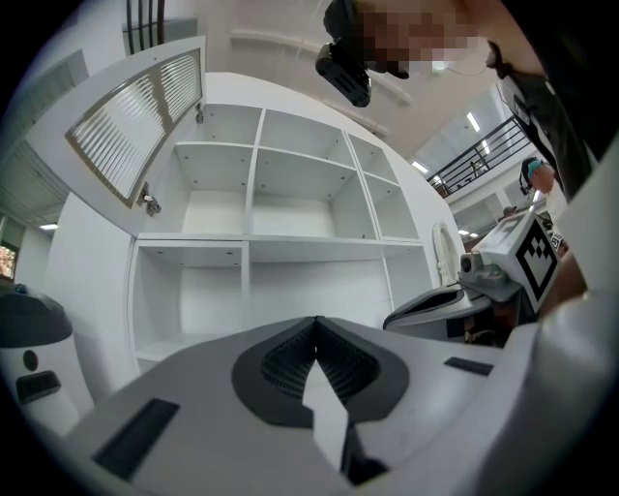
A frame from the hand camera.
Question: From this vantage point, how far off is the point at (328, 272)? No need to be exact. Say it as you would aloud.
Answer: sixty-four centimetres

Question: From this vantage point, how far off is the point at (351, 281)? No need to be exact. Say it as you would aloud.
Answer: sixty-seven centimetres

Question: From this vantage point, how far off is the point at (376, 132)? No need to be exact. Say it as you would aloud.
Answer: four hundred centimetres

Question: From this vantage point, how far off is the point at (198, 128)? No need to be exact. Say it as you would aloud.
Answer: forty-two centimetres

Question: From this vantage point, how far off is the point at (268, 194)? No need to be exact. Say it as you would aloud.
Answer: sixty-three centimetres

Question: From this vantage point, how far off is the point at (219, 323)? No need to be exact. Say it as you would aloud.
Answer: forty-three centimetres

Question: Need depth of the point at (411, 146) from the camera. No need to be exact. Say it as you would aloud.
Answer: three hundred fifty-eight centimetres

